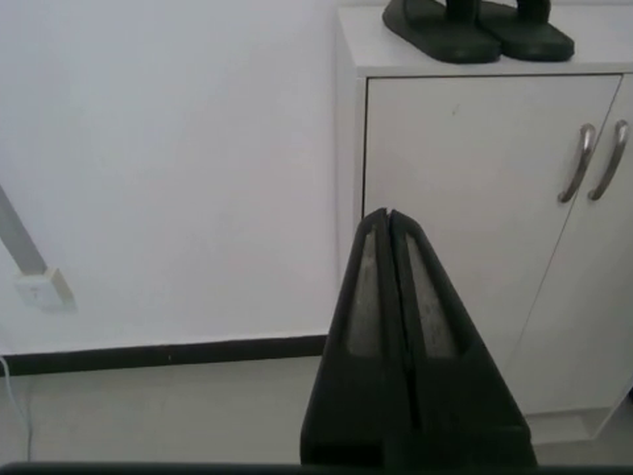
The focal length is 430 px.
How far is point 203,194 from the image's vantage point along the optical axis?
79.0 centimetres

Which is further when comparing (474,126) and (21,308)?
(21,308)

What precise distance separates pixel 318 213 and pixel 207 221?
0.208 m

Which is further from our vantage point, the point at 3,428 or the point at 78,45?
the point at 3,428

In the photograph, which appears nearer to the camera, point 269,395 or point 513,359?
point 513,359

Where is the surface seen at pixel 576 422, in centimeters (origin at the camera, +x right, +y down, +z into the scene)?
(59.7, 42.7, 92.6)

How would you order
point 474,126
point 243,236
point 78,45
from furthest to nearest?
point 243,236 > point 78,45 > point 474,126

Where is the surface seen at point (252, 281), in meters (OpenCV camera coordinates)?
(-0.135, 0.094, 0.920)

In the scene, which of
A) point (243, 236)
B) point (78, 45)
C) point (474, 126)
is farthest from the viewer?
point (243, 236)

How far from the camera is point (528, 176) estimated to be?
462 mm

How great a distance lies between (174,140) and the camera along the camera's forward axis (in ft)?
2.393

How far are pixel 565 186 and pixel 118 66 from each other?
64.2 centimetres

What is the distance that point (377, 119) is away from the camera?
0.406 m

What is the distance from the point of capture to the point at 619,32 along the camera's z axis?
0.497 m

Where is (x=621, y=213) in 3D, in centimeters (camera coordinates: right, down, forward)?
(38.2, -3.1, 50.5)

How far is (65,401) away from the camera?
993 millimetres

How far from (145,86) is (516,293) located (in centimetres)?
63.2

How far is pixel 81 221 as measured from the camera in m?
0.812

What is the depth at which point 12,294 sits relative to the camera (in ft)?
2.973

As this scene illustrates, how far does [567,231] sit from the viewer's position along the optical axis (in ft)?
1.702

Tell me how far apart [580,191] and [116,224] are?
75.9 centimetres

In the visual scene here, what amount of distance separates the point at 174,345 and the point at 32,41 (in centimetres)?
64.6

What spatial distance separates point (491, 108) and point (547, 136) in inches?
3.10
